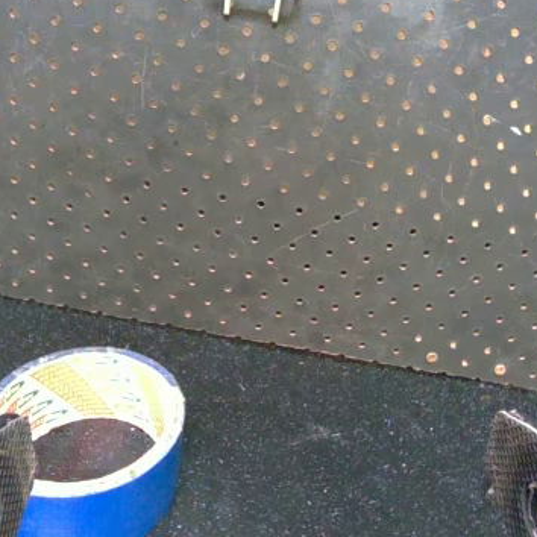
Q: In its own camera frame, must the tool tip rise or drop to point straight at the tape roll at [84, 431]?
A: Down.
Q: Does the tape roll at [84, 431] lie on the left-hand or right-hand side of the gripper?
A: Left.
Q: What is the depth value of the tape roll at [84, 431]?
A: About 266 millimeters.
